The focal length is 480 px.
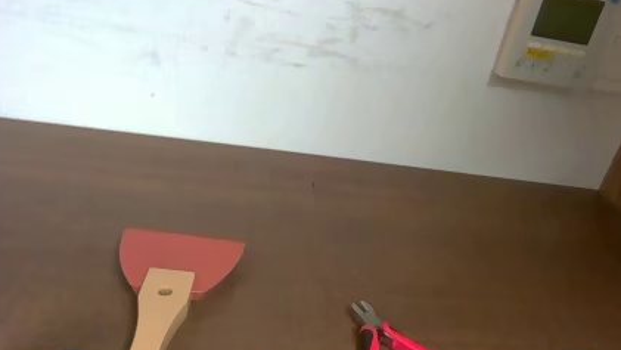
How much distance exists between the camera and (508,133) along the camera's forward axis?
66.6 cm

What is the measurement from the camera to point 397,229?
510 mm

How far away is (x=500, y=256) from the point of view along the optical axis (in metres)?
0.49

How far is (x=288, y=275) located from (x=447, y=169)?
1.195 ft

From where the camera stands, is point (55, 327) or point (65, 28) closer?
point (55, 327)

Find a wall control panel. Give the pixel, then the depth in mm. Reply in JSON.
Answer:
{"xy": [562, 27], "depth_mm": 598}

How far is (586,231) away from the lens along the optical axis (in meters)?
0.59

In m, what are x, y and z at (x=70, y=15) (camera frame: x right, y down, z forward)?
(-0.269, -0.178, 0.550)

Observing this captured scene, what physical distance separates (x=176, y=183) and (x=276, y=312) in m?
0.21

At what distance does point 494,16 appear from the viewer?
1.939ft

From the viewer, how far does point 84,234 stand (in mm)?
410

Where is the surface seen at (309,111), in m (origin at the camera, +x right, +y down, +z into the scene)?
(-0.001, -0.081, 0.626)

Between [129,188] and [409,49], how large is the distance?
0.37 meters

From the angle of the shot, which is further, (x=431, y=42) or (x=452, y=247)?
(x=431, y=42)

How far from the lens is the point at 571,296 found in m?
0.45

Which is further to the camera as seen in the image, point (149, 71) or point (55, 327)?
point (149, 71)

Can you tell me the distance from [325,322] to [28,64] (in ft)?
1.53

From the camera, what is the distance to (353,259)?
1.453 ft
